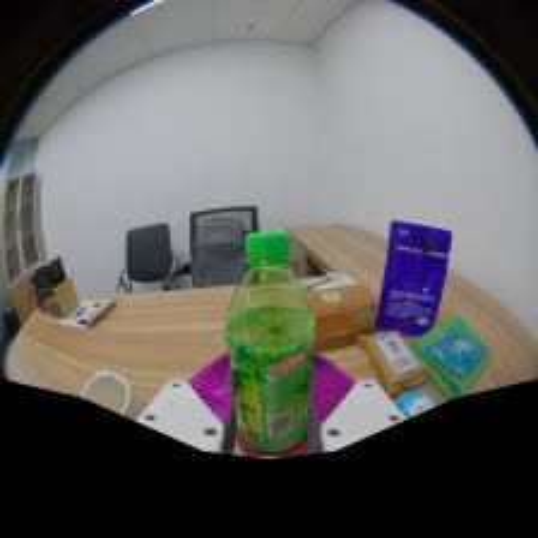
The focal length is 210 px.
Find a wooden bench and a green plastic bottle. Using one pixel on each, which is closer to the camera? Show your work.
Wooden bench: pixel (145, 325), depth ~ 37.7 cm
Green plastic bottle: pixel (270, 337), depth ~ 9.3 cm
Depths: 9.3 < 37.7
Answer: green plastic bottle
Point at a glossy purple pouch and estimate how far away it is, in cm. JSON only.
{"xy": [414, 275], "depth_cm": 29.1}
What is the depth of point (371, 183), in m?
1.029
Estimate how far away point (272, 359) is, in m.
0.092
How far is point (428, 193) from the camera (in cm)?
63.7
